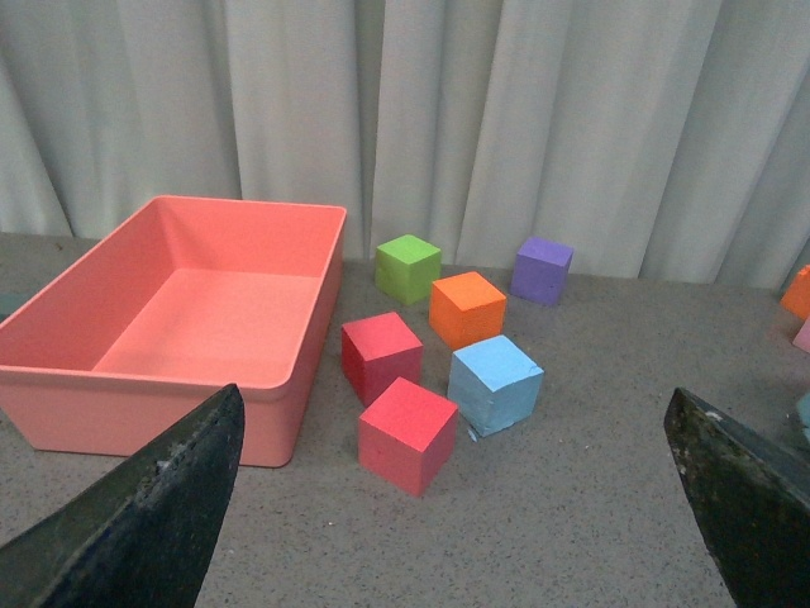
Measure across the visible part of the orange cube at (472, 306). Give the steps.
True size ≈ 9.4 cm
Edges: (429, 321), (504, 295)
Size in the image = √((504 - 429)² + (321 - 295)²) = 79 px
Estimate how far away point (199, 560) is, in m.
0.083
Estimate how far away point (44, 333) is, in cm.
43.3
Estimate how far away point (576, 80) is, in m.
0.598
